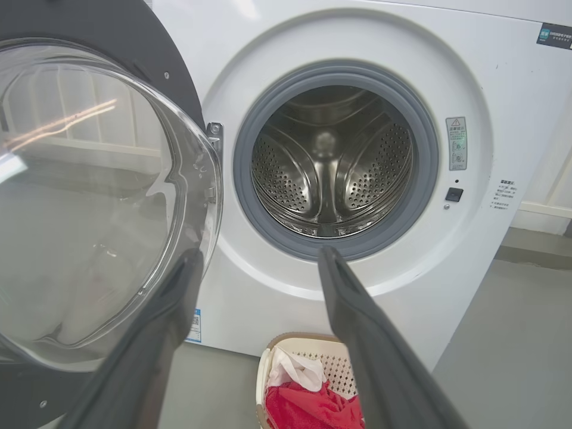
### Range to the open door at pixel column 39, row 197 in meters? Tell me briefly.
About 0.198 metres.

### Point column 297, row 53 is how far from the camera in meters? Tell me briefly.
About 0.408 metres.

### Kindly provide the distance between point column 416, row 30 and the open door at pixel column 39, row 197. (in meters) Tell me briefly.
Somewhere around 0.460 metres.

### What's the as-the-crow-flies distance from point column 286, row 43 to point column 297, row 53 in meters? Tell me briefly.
Roughly 0.019 metres in a straight line.

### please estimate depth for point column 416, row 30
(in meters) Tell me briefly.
About 0.380 metres from the camera.

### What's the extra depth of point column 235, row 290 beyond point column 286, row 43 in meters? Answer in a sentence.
Point column 235, row 290 is 0.179 metres farther back.

